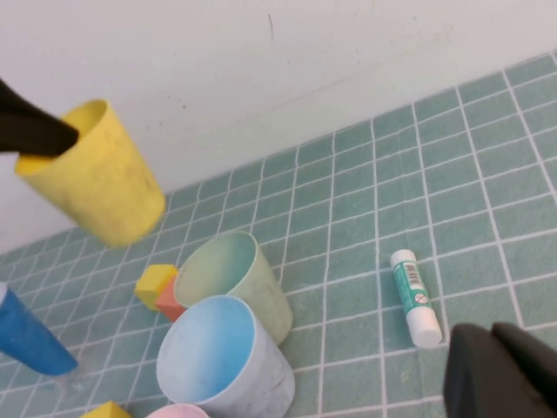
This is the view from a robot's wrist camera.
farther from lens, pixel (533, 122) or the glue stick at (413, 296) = pixel (533, 122)
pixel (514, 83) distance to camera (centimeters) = 54.5
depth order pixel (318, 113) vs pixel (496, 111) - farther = pixel (318, 113)
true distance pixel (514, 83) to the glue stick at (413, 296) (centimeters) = 28.9
